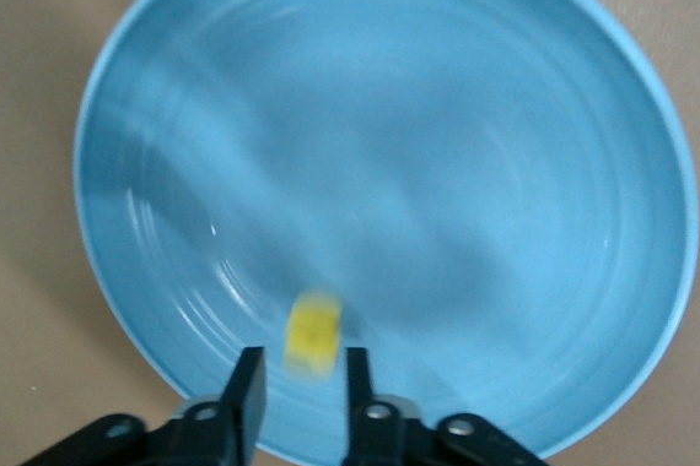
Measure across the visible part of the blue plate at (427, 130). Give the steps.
Actual size ~ 18.9 cm
Edges: (78, 213), (690, 161)
Size in pixels = sqrt((690 - 78)**2 + (213 - 161)**2) = 614 px
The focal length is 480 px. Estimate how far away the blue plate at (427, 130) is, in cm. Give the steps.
Distance from the camera = focal length * actual size / size in pixels = 480 * 18.9 / 614 = 14.8 cm
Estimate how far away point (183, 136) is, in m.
0.168
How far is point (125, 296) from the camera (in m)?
0.186
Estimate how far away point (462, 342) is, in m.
0.176
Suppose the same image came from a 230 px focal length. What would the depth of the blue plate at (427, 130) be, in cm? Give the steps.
Distance from the camera = focal length * actual size / size in pixels = 230 * 18.9 / 614 = 7.1 cm
